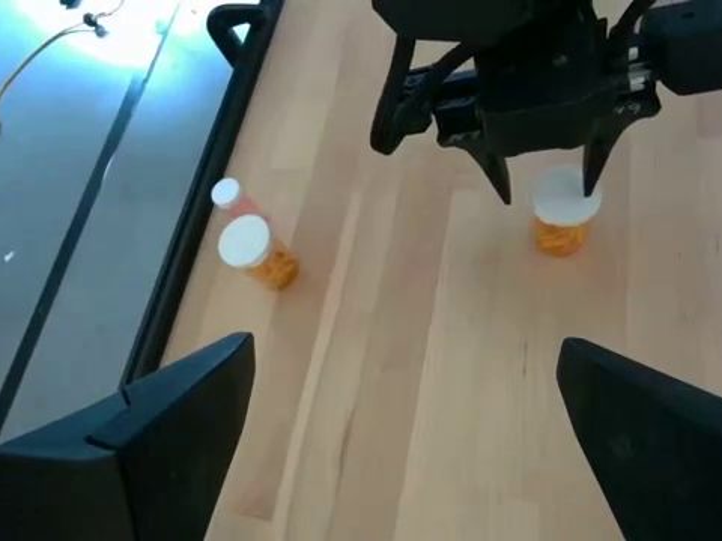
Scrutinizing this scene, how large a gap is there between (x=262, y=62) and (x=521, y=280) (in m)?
0.386

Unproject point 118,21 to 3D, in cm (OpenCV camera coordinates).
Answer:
(-111.2, -114.0, 222.6)

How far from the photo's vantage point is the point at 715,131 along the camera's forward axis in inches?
15.00

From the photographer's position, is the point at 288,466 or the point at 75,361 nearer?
the point at 288,466

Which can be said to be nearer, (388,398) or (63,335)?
(388,398)

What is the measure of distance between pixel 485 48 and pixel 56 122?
7.599 ft

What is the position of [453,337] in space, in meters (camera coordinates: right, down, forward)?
(0.072, 0.052, 0.380)

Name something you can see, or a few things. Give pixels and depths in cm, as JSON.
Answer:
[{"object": "white-capped orange bottle", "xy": [563, 215], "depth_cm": 32.3}]

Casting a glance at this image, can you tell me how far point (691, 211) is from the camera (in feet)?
1.193

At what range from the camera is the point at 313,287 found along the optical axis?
432 millimetres

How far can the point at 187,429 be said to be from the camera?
0.244ft

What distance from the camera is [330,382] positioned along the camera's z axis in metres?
0.395

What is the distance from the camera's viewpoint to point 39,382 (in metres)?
1.565

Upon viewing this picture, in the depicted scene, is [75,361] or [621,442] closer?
[621,442]

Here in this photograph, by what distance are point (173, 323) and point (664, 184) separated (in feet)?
1.436

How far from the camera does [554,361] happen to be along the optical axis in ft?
1.153

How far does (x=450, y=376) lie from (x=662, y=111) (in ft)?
0.924

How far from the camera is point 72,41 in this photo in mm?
2261
